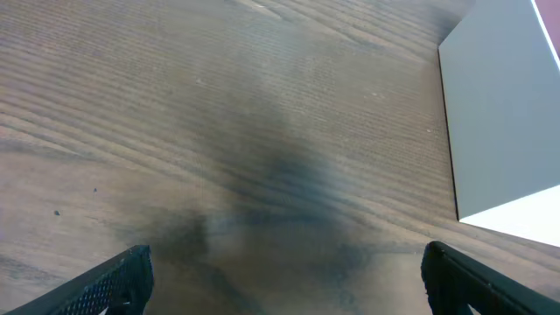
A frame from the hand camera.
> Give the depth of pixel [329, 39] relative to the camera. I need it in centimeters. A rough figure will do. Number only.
27
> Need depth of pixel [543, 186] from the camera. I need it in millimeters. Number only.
149
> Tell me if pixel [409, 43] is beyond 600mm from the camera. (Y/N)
N.
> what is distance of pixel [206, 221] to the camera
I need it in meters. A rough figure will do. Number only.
0.17
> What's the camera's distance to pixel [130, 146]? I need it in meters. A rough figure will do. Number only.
0.18
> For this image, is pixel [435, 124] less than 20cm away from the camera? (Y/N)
N.
